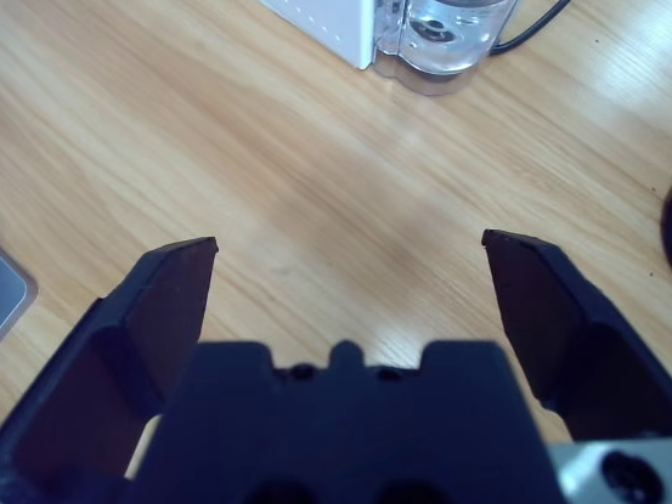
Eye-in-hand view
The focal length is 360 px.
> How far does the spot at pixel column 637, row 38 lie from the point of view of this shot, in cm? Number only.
26.1
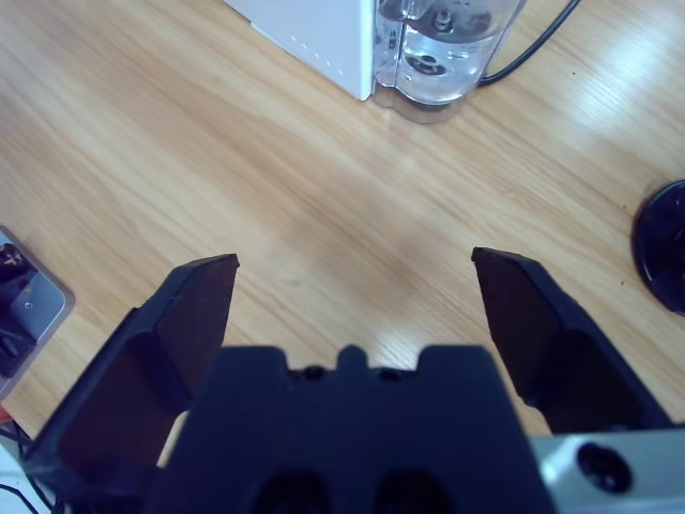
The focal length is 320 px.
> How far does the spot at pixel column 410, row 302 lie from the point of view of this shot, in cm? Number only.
24.4
